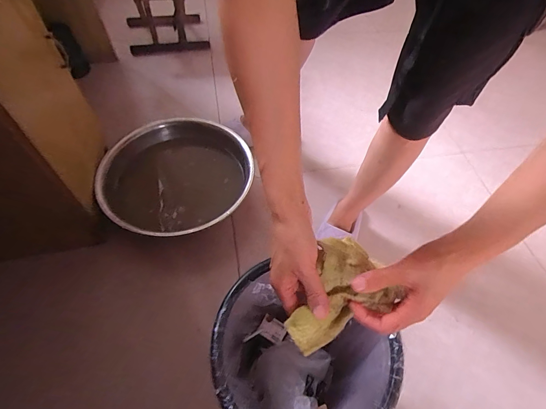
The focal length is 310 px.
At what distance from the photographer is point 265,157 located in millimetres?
307

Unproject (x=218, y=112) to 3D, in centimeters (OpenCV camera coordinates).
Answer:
(-18.7, -32.2, 108.3)

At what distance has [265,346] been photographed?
57.3 cm

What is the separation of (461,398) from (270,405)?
1.378 ft

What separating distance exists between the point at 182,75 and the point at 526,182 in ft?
3.899

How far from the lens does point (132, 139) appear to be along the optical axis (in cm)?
84.8

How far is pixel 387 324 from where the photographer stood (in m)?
0.306

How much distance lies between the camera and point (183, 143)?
2.953 feet

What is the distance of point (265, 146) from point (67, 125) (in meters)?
0.715

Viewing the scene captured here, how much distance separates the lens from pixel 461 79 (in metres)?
0.407

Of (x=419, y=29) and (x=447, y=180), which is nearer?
(x=419, y=29)

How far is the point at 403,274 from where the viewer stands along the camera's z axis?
292 millimetres

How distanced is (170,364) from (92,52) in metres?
1.069

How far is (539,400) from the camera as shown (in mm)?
645

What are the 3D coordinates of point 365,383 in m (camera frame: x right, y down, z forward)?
(0.135, 0.258, 0.455)

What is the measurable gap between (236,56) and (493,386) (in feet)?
2.676

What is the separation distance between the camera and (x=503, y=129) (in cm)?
110.2

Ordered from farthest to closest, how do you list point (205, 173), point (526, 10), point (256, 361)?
point (205, 173) > point (256, 361) > point (526, 10)

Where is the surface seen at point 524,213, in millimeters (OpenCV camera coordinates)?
(211, 7, 249)

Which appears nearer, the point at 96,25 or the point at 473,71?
the point at 473,71

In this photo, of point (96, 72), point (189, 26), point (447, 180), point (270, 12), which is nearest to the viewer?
point (270, 12)

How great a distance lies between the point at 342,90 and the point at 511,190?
0.992m
